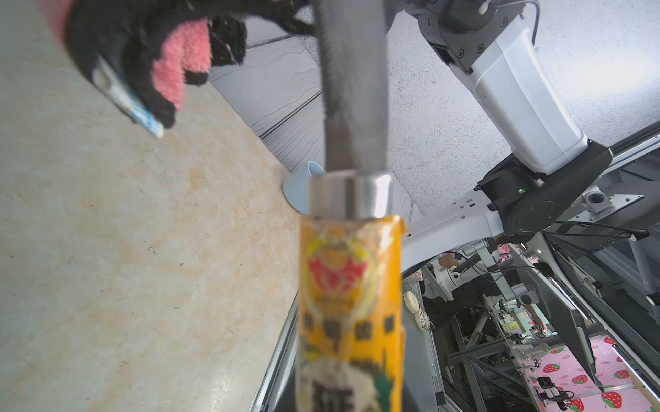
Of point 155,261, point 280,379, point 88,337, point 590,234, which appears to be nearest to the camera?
point 88,337

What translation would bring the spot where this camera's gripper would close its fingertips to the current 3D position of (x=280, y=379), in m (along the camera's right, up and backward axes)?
(-0.082, -0.163, -0.229)

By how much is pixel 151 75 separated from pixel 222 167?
400 millimetres

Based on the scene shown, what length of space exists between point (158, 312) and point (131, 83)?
0.26m

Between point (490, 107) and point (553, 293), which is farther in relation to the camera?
point (553, 293)

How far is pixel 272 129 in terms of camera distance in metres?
0.64

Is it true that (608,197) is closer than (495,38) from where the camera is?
No

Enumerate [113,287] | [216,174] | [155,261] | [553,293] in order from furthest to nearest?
[553,293]
[216,174]
[155,261]
[113,287]

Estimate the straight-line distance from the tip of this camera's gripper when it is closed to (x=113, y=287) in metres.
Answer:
0.26

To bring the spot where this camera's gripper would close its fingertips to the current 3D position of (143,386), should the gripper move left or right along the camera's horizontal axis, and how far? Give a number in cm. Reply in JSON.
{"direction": "left", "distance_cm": 18.2}

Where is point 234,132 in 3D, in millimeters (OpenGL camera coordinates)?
(-233, 181, -519)

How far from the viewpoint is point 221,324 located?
0.974 ft

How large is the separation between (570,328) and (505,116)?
507 mm

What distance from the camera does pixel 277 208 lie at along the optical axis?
0.51 metres

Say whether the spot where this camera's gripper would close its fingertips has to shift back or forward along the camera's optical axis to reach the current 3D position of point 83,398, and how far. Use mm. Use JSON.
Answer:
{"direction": "forward", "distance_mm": 89}

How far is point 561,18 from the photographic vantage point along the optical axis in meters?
0.45

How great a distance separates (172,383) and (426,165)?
64.1cm

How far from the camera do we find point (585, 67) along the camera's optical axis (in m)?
0.47

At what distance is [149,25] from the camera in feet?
0.22

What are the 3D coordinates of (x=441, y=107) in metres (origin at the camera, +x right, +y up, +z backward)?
(0.250, 0.250, -0.556)

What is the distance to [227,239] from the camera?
0.37 meters

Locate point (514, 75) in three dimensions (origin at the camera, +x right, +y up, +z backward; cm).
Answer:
(16.9, 12.9, -22.1)

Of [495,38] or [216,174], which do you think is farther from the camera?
[216,174]

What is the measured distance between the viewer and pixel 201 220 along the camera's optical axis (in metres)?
0.35

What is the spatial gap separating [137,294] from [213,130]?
1.080 feet

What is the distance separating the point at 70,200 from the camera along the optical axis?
0.779ft

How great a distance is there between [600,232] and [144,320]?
0.76m
